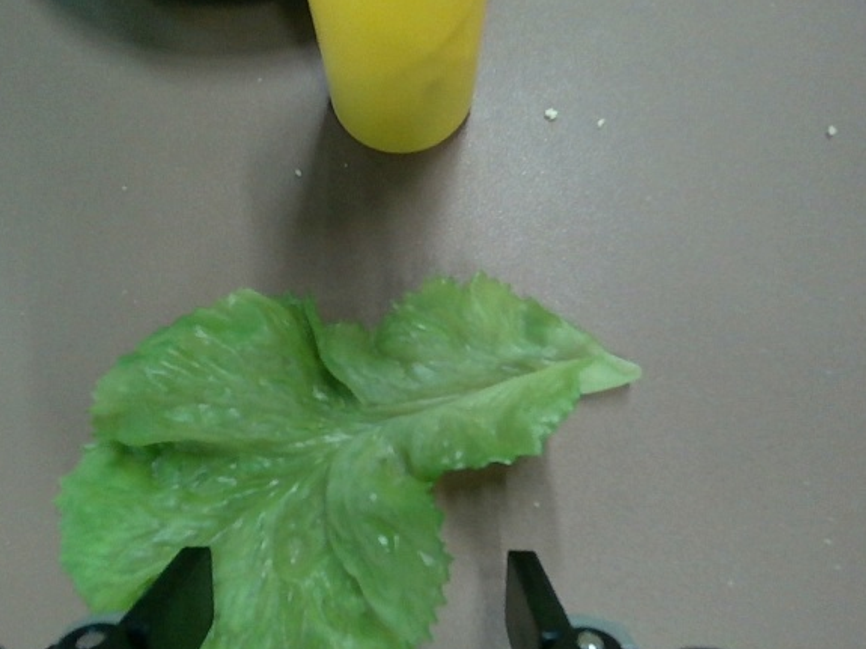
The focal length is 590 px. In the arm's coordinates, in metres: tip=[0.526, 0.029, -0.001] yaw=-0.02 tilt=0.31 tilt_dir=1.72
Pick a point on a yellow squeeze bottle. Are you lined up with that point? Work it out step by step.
Yellow squeeze bottle: pixel (396, 62)
Going straight down, the gripper lands at: (364, 570)
Offset right in the picture ~ 0.014 m
Offset up in the picture ~ 0.124 m
Picture right, in the arm's axes = (cos(yaw), sin(yaw)) = (cos(-0.02), sin(-0.02)) = (1.000, -0.020)
Picture up, in the arm's axes = (-sin(yaw), cos(yaw)) = (0.020, 1.000)
Move = offset right * picture right + offset up * picture up = 0.014 * (1.000, -0.020) + 0.124 * (0.020, 1.000) = (0.016, 0.124) m
Goal = tip + move = (0.526, 0.029) + (0.016, 0.124) = (0.542, 0.153) m
Distance to move = sqrt(0.016**2 + 0.124**2) = 0.125 m
Lined up (within 0.02 m)? 0.125 >= 0.02, so no
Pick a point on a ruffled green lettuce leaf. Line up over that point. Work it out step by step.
Ruffled green lettuce leaf: pixel (309, 446)
Going straight down, the gripper lands at: (364, 570)
Offset right in the picture ~ -0.015 m
Offset up in the picture ~ 0.034 m
Picture right, in the arm's axes = (cos(yaw), sin(yaw)) = (cos(-0.02), sin(-0.02)) = (1.000, -0.020)
Picture up, in the arm's axes = (-sin(yaw), cos(yaw)) = (0.020, 1.000)
Move = offset right * picture right + offset up * picture up = -0.015 * (1.000, -0.020) + 0.034 * (0.020, 1.000) = (-0.014, 0.034) m
Goal = tip + move = (0.526, 0.029) + (-0.014, 0.034) = (0.512, 0.063) m
Distance to move = sqrt((-0.014)**2 + 0.034**2) = 0.037 m
Already lined up (within 0.02 m)? 0.037 >= 0.02, so no
